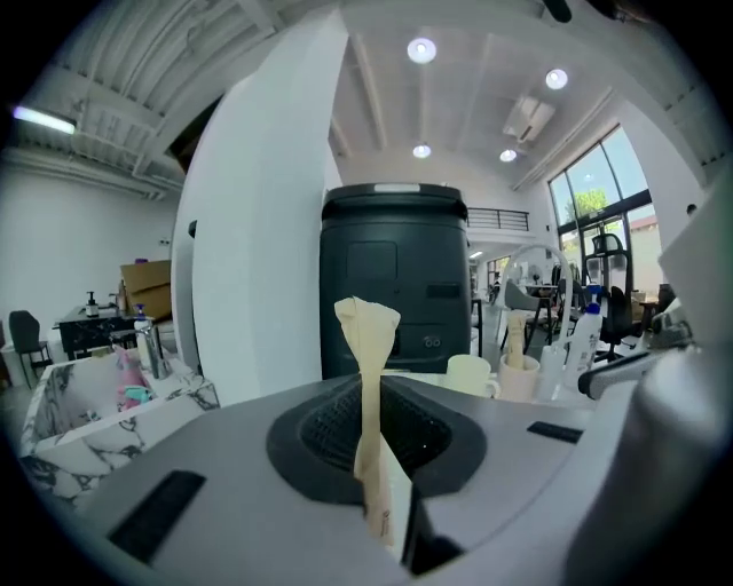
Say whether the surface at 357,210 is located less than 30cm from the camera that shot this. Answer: no
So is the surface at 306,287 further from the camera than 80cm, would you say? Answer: no
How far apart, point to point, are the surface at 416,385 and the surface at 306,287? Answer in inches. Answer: 14.7in
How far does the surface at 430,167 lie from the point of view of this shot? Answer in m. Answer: 4.791m
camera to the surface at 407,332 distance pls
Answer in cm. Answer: 51.0cm
